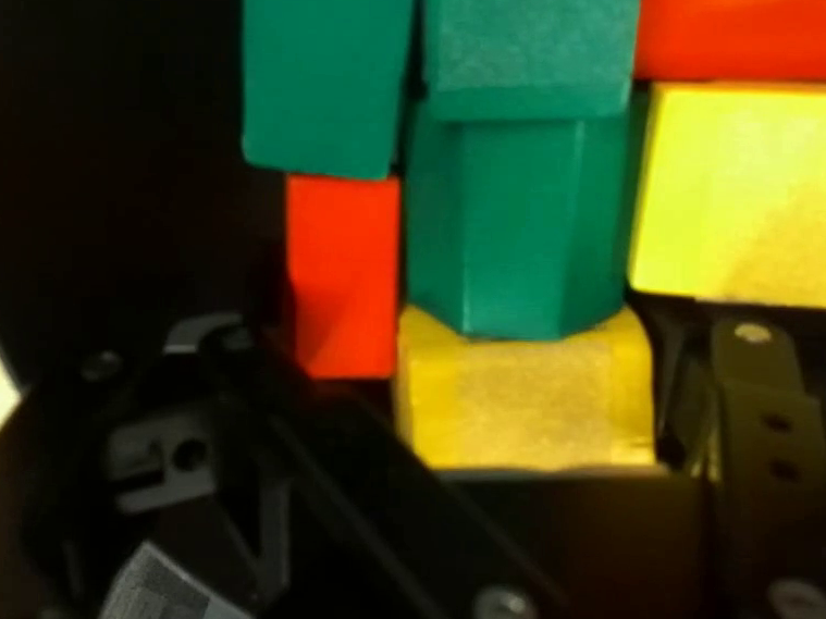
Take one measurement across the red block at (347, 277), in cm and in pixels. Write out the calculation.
Real size ≈ 1.8 cm
Edge pixels: (289, 276), (397, 279)
Size in the image = √((397 - 289)² + (279 - 276)²) = 108 px
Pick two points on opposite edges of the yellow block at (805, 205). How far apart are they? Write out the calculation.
Real size ≈ 3.5 cm
Edge pixels: (797, 306), (815, 84)
Size in the image = √((815 - 797)² + (306 - 84)²) = 223 px
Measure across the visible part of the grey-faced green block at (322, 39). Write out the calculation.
Real size ≈ 2.4 cm
Edge pixels: (242, 33), (409, 47)
Size in the image = √((409 - 242)² + (47 - 33)²) = 168 px
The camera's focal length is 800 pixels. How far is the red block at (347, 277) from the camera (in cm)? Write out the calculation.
Distance = focal length · real size / size in the image = 800 · 1.8 / 108 = 13.3 cm
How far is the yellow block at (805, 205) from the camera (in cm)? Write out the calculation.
Distance = focal length · real size / size in the image = 800 · 3.5 / 223 = 12.6 cm
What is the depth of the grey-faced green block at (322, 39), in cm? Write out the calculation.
Distance = focal length · real size / size in the image = 800 · 2.4 / 168 = 11.4 cm
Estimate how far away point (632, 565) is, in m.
0.081
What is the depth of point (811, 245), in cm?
12.3
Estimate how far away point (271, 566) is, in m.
0.105
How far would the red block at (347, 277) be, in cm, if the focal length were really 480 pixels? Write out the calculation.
Distance = focal length · real size / size in the image = 480 · 1.8 / 108 = 8.0 cm
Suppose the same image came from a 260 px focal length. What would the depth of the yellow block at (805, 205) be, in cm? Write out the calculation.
Distance = focal length · real size / size in the image = 260 · 3.5 / 223 = 4.1 cm
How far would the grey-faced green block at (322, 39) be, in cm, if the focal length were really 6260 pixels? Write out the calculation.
Distance = focal length · real size / size in the image = 6260 · 2.4 / 168 = 89.4 cm
